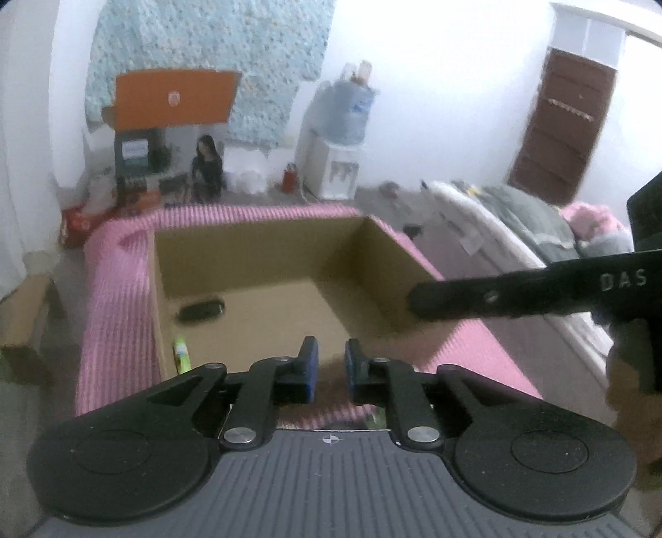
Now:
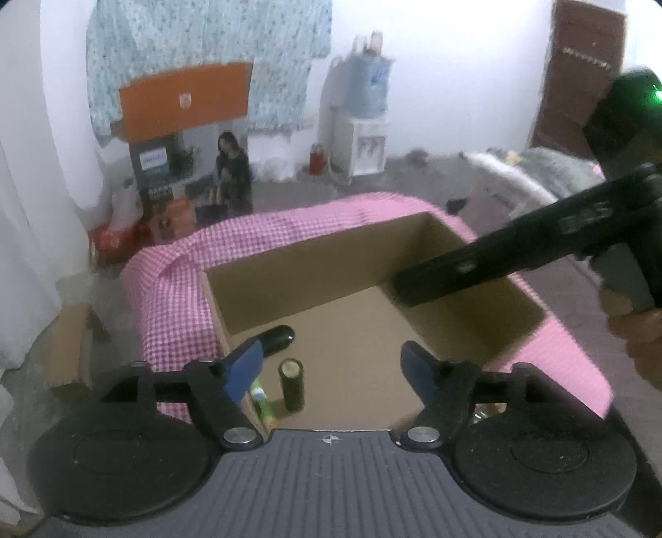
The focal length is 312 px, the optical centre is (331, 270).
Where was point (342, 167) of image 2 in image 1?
[313, 189]
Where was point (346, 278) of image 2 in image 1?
[281, 266]
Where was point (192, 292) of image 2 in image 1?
[143, 261]
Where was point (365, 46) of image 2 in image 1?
[353, 74]
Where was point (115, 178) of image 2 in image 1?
[96, 165]
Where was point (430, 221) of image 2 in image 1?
[368, 225]
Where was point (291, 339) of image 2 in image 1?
[220, 311]
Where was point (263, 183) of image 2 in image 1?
[235, 193]
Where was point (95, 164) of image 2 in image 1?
[80, 148]
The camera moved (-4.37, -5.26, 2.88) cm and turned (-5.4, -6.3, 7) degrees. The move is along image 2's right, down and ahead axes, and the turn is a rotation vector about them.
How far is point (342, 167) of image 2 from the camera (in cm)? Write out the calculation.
In image 1: (313, 189)
Lens distortion: small
With the camera's turn undone = (313, 189) rotated by (5.4, 6.3, -7) degrees = (335, 158)
Parallax in y = 158 - 167 = -9 px, too small to triangulate
Depth: about 180.8 cm
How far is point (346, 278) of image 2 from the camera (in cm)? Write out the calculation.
In image 1: (281, 266)
Lens distortion: small
With the camera's turn undone = (281, 266) rotated by (5.4, 6.3, -7) degrees = (314, 241)
Parallax in y = 241 - 278 = -37 px
Pixels from centre = 241 - 270 = -29 px
Depth = (focal length * move down - pixels from centre * move ahead) / parallax = (312 * (-5.26) - (-29) * 2.88) / (-37) = (-1641.12 - (-83.52)) / (-37) = -1557.6 / (-37) = 42.1 cm
